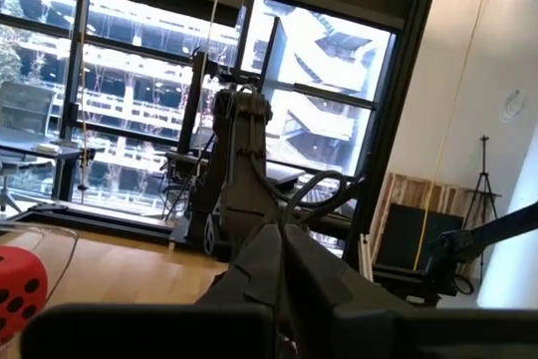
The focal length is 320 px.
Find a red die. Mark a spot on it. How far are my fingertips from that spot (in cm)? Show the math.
Where the fingertips would meet: at (276, 239), depth ≈ 11.0 cm
Red die: at (15, 298), depth ≈ 33.9 cm
Ahead = object depth − fingertip depth = 33.9 − 11.0 = 22.9 cm
Right of the fingertips ≈ -25.6 cm
Down from the fingertips ≈ 10.4 cm
Straight-line distance = √(ahead² + right² + down²) = √(22.9² + (-25.6)² + 10.4²) = 35.9 cm
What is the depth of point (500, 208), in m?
2.528
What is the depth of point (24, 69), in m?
2.369
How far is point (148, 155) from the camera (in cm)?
248.6
